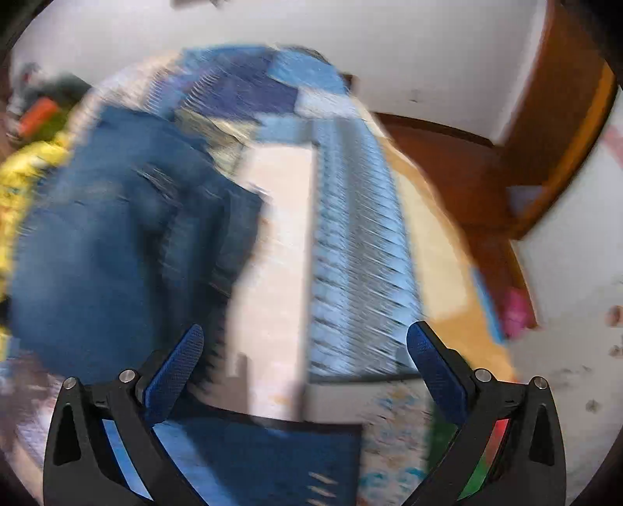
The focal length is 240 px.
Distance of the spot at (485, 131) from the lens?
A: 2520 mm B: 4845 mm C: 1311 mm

C

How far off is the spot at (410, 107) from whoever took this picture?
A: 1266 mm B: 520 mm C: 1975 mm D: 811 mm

A

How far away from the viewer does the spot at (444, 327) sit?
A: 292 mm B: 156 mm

B

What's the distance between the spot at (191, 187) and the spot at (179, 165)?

22 mm.

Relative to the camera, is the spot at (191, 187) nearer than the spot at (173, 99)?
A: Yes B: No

A

